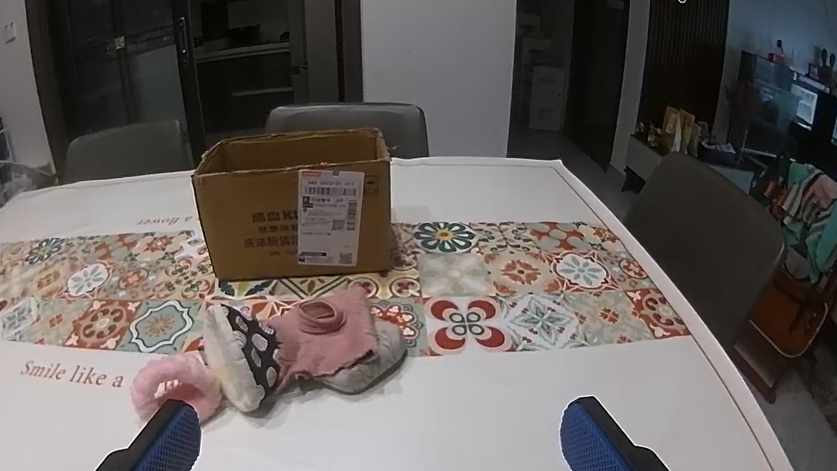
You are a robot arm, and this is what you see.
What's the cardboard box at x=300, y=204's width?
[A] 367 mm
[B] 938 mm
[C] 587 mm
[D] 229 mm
D
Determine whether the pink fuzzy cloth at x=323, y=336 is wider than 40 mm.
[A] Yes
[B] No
A
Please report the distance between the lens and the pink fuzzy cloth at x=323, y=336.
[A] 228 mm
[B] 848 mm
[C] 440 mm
C
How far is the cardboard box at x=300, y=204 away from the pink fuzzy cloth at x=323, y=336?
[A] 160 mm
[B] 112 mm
A
